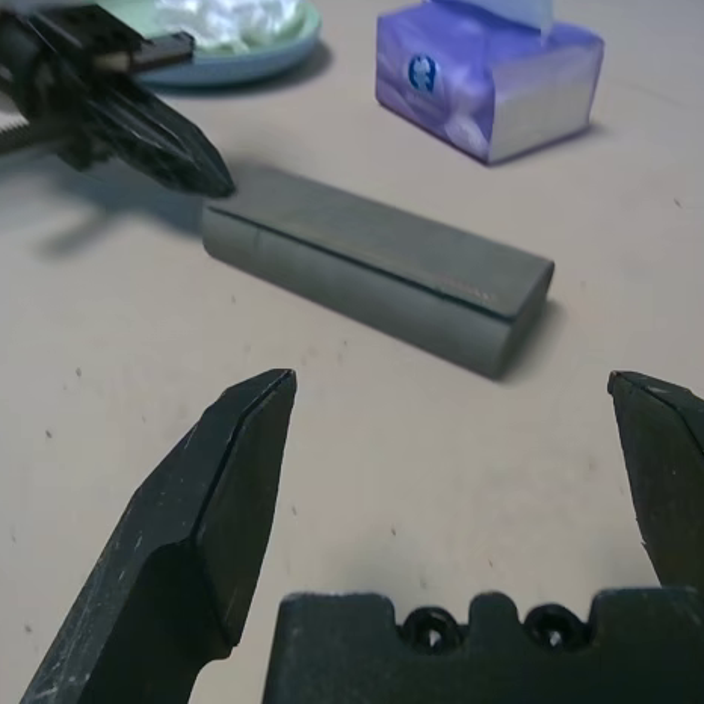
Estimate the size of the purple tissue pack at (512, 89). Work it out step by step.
Real span ≈ 14.7 cm
Opposite edges: (376, 60), (590, 107)
Span in the image = √((590 − 376)² + (107 − 60)²) = 219 px
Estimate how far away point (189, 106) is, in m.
0.408
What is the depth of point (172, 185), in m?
0.273
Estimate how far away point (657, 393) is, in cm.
10.7
